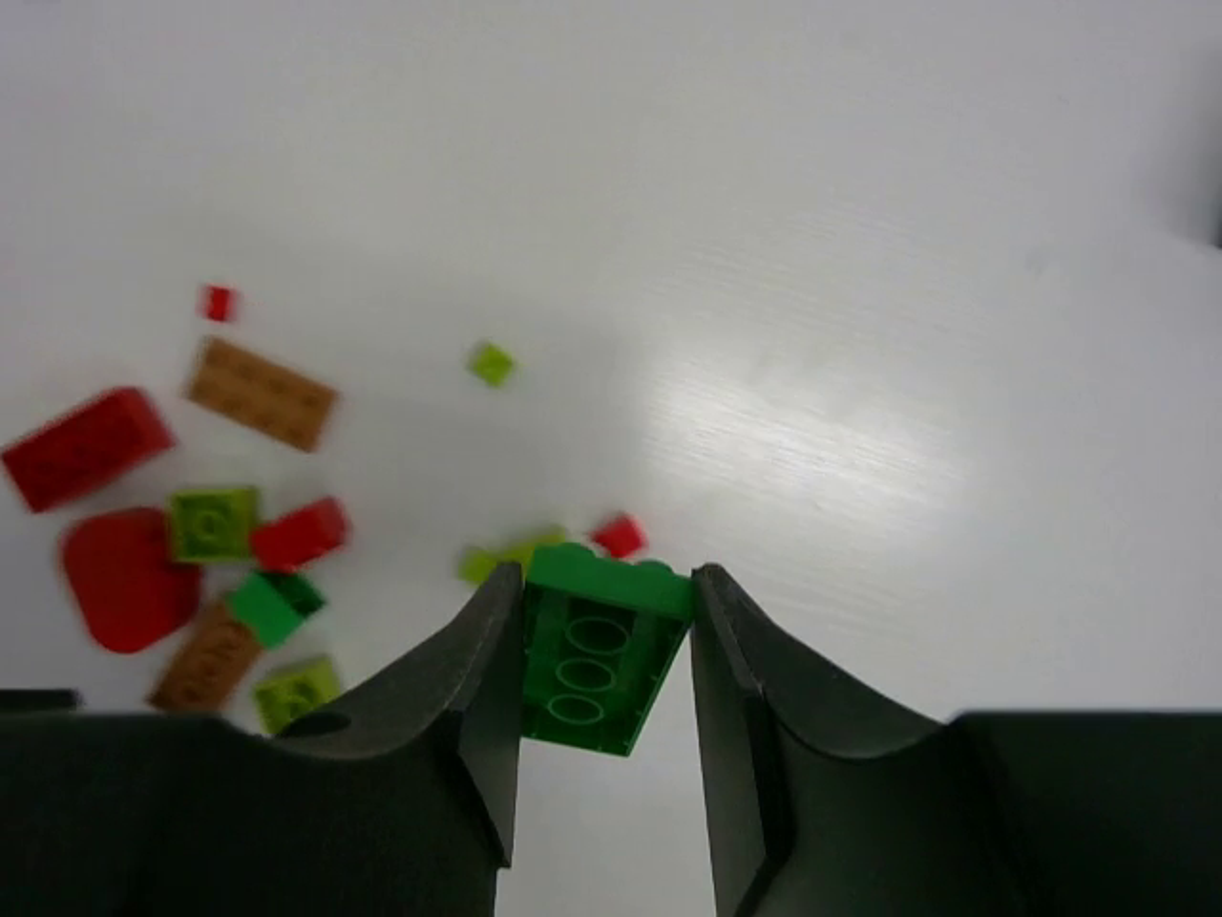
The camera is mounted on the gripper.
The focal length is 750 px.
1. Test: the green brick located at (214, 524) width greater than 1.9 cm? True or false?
true
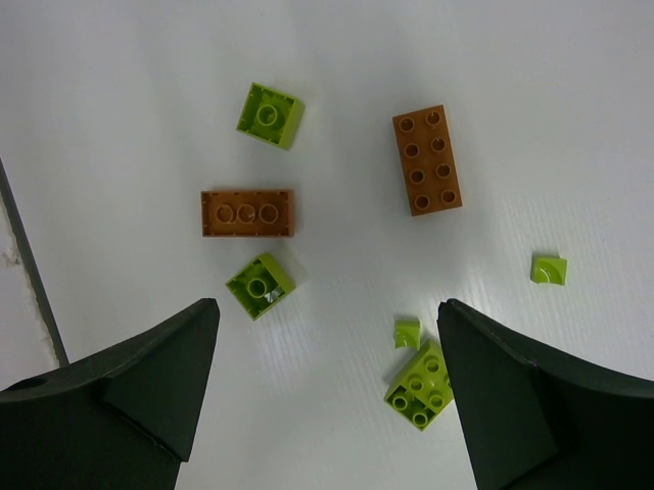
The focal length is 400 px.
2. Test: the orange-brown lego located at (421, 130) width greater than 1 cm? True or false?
true
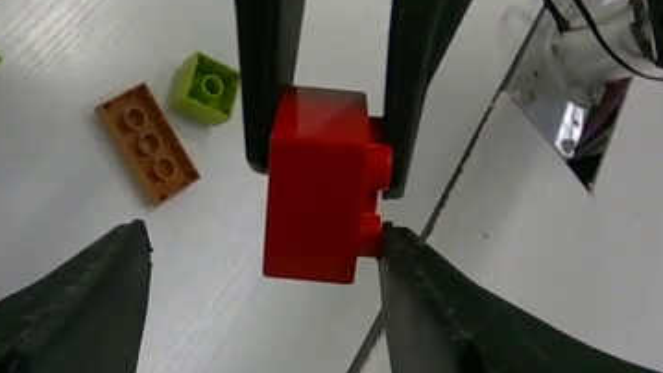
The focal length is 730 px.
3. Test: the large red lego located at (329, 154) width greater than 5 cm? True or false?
false
